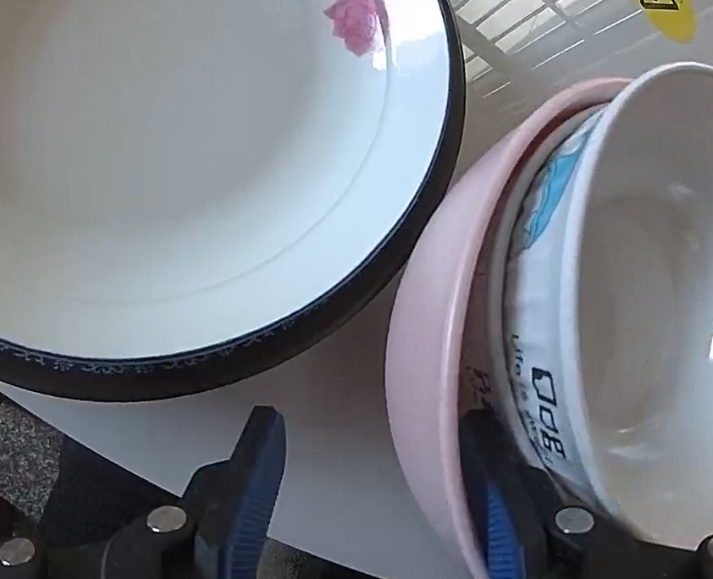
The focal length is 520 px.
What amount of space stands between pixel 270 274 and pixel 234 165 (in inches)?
1.35

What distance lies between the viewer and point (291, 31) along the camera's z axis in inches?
5.50

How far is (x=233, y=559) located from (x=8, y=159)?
0.360ft

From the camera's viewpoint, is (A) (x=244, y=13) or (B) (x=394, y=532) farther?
(B) (x=394, y=532)

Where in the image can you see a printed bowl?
(538,306)

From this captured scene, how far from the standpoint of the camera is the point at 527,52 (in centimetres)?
19.8

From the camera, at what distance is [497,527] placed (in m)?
0.080

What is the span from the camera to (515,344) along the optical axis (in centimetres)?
9.5

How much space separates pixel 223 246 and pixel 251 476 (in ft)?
0.196

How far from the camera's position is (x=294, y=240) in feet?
0.418

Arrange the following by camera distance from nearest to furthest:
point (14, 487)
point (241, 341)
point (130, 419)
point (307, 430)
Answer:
point (241, 341) < point (130, 419) < point (307, 430) < point (14, 487)

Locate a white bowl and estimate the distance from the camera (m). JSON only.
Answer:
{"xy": [708, 289], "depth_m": 0.144}

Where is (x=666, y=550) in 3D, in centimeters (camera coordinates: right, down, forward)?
(5.1, 4.4, 6.8)

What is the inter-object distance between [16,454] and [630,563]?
0.867 meters

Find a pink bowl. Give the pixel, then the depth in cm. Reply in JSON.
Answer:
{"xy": [438, 306], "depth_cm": 9.5}

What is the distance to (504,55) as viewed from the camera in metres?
0.193

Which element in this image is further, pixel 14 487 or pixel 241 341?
pixel 14 487

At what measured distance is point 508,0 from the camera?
0.197 meters

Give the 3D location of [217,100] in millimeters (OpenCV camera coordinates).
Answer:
(-38, -52, 133)

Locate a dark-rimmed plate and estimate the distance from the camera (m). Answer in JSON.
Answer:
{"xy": [153, 91], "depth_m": 0.126}

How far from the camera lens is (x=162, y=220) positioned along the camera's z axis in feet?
0.412
